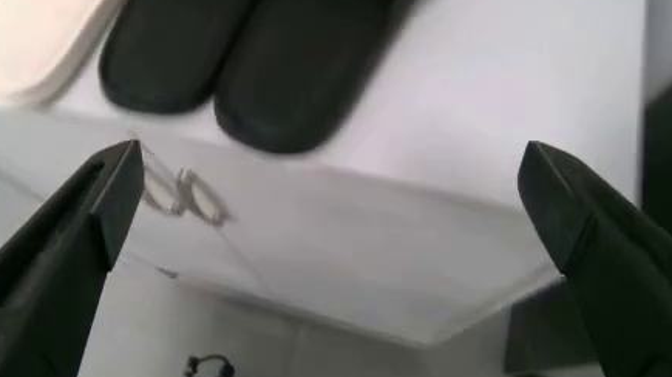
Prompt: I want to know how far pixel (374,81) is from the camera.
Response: roughly 32.7 centimeters

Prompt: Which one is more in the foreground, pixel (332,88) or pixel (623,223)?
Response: pixel (623,223)

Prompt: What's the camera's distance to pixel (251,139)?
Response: roughly 30.6 centimeters

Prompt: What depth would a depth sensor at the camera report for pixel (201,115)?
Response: roughly 31.8 centimeters

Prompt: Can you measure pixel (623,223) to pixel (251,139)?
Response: roughly 23.5 centimeters

